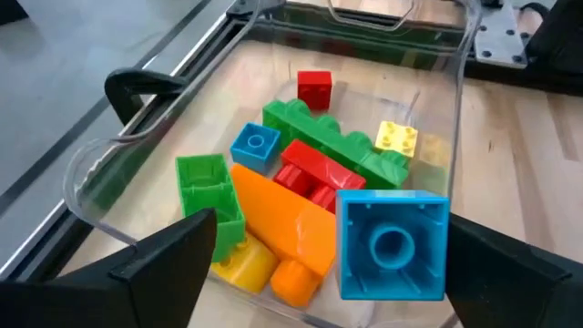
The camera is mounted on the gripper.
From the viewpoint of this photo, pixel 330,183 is 7.9 inches away.
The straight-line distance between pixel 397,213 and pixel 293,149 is 5.3 inches.
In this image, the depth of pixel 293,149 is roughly 8.6 inches.
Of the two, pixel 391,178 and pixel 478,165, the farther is pixel 478,165.
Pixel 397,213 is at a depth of 3.5 inches.
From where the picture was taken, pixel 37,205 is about 49.9 inches away.
